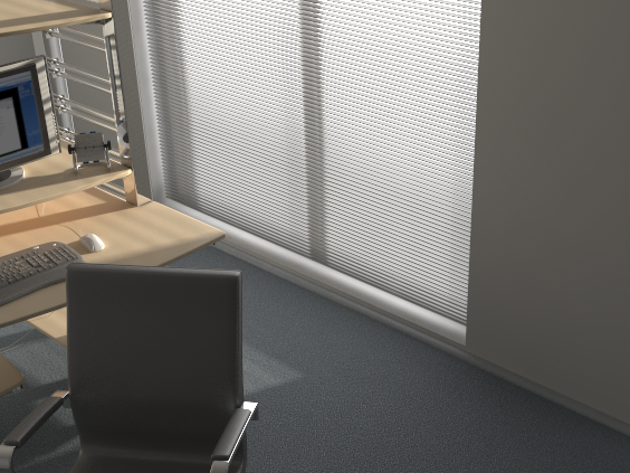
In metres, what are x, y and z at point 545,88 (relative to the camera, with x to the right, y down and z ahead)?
(0.78, -0.50, 3.33)

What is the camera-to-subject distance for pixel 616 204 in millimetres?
3306

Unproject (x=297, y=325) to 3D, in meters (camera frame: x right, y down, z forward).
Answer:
(-0.07, 0.39, 4.32)

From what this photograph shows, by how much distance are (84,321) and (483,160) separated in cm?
162

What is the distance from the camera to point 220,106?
4669 millimetres

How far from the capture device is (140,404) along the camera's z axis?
2.74m

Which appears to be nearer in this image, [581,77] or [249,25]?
[581,77]

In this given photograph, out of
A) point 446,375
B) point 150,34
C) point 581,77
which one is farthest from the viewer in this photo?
point 150,34

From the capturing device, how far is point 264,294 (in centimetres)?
456

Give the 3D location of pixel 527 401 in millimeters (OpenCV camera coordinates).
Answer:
(819, 636, 3797)

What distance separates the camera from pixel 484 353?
3.99 meters

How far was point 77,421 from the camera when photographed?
2.81 m

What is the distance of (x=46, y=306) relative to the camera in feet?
10.3

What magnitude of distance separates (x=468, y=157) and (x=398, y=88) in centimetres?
39

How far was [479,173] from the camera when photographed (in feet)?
12.0

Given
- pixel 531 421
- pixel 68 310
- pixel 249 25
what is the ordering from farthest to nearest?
pixel 249 25 → pixel 531 421 → pixel 68 310

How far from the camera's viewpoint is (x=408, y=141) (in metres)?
3.93

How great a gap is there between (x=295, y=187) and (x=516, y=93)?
1.38 m

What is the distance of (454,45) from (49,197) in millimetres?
1551

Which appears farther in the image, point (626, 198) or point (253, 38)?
point (253, 38)

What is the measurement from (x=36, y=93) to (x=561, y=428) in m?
2.26

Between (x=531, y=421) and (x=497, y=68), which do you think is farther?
(x=531, y=421)

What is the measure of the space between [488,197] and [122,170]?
1.36m
